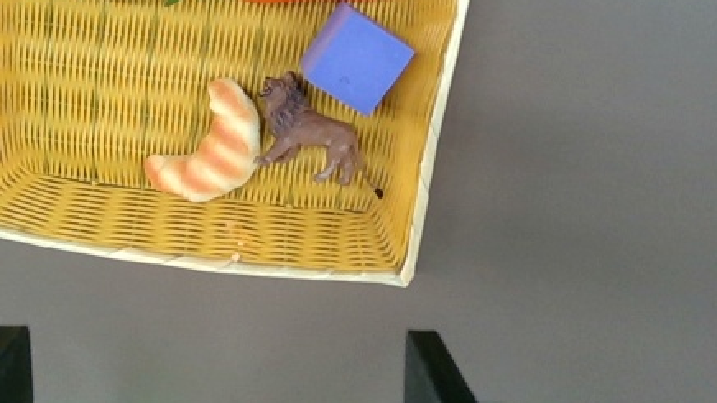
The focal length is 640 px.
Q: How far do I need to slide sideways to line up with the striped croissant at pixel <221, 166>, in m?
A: Left 0.024 m
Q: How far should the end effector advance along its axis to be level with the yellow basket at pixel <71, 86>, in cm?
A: 39.4 cm
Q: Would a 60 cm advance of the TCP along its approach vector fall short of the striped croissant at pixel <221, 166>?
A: No
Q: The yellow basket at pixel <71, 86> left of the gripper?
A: Yes
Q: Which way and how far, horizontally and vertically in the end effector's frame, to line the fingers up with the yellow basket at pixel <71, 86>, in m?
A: Left 0.155 m / up 0.038 m
